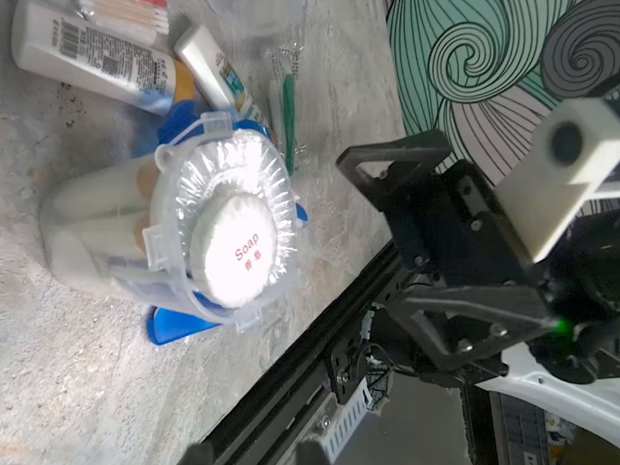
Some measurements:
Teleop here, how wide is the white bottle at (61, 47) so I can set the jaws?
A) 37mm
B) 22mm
A
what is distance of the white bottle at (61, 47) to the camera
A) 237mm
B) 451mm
A
